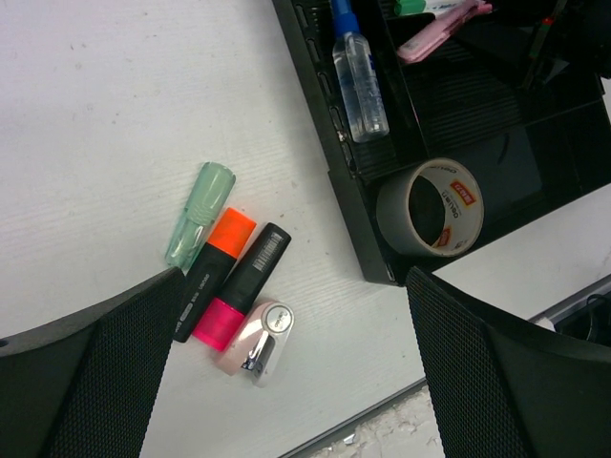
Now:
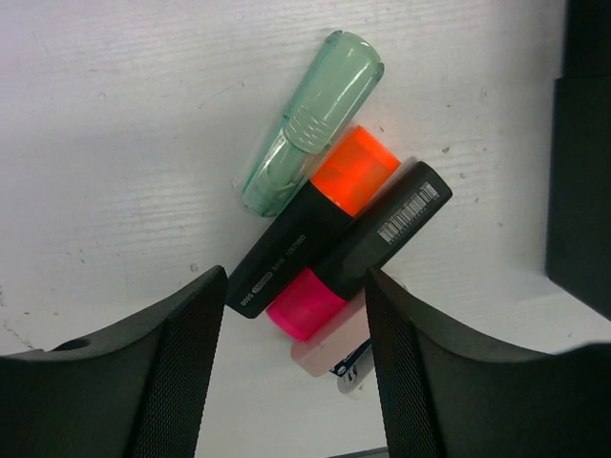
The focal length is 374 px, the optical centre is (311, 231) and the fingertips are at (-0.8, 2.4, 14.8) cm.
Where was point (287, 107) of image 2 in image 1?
[186, 204]
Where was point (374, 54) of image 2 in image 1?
[229, 171]
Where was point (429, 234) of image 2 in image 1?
[285, 264]
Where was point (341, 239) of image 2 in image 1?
[232, 274]
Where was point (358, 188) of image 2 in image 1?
[236, 241]
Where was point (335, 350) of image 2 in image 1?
[243, 348]
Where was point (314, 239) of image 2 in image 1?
[215, 275]
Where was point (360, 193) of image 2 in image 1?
[237, 243]
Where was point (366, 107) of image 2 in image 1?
[230, 198]
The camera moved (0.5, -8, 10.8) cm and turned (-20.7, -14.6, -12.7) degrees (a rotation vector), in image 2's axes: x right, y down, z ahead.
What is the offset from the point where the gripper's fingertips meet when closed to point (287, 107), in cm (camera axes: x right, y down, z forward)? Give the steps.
Same point in image 1: (186, 204)
Lens distortion: small
Without the rotation = (186, 204) rotated by (20.7, 14.6, 12.7) degrees = (303, 45)
Disparity in y = 45 - 107 = -62 px
Pixels from centre = 45 - 231 = -186 px
Depth = (focal length * move down - pixels from centre * move ahead) / disparity = (374 * (-8) - (-186) * 10.8) / (-62) = (-2992 - (-2008.8)) / (-62) = -983.2 / (-62) = 15.9 cm
Right of the camera = (x - centre x) * depth / focal length = (287 - 311) * 15.9 / 374 = -1.0 cm
Down from the camera = (y - centre y) * depth / focal length = (107 - 231) * 15.9 / 374 = -5.3 cm
Offset = (right, down, depth) - fingertips = (-1.0, -5.3, 15.9) - (-0.8, 2.4, 14.8) = (-0.2, -7.7, 1.1) cm
Would the fingertips close on that exact spot? no
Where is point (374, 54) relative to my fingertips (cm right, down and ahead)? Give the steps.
Same point in image 1: (229, 171)
Lens distortion: small
Without the rotation = (229, 171) rotated by (20.7, 14.6, 12.7) degrees = (355, 11)
Disparity in y = 11 - 54 = -43 px
Pixels from centre = 11 - 231 = -220 px
Depth = (focal length * move down - pixels from centre * move ahead) / disparity = (374 * (-8) - (-220) * 10.8) / (-43) = (-2992 - (-2376)) / (-43) = -616 / (-43) = 14.3 cm
Right of the camera = (x - centre x) * depth / focal length = (374 - 311) * 14.3 / 374 = 2.4 cm
Down from the camera = (y - centre y) * depth / focal length = (54 - 231) * 14.3 / 374 = -6.8 cm
Offset = (right, down, depth) - fingertips = (2.4, -6.8, 14.3) - (-0.8, 2.4, 14.8) = (3.2, -9.2, -0.5) cm
Would the fingertips close on that exact spot? no
